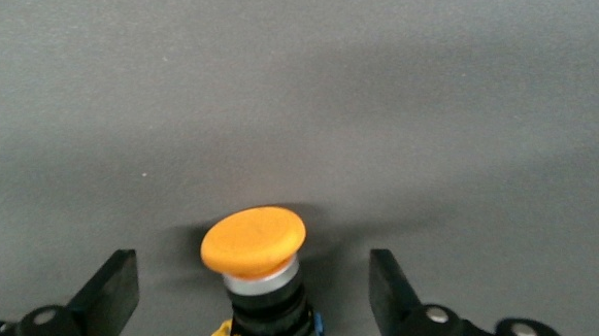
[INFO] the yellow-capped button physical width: 4.0 cm
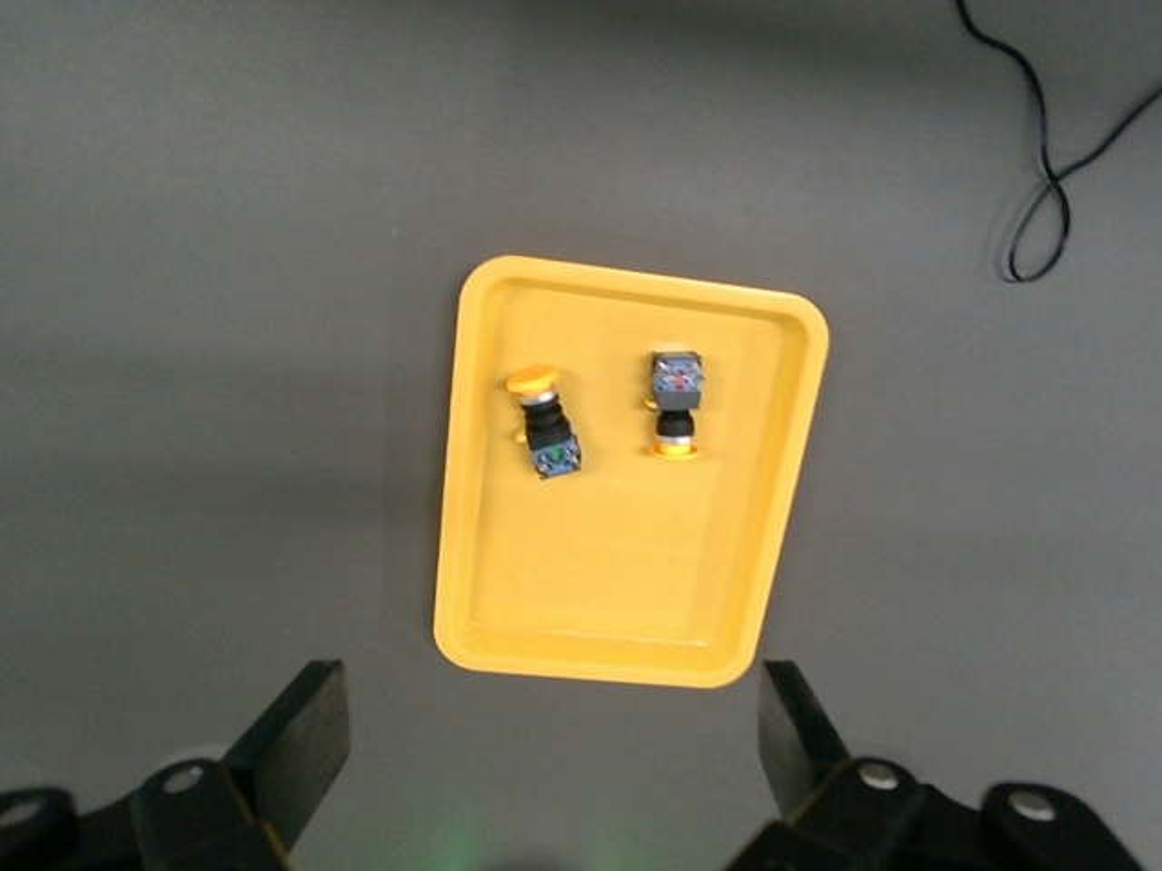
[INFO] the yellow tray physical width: 26.7 cm
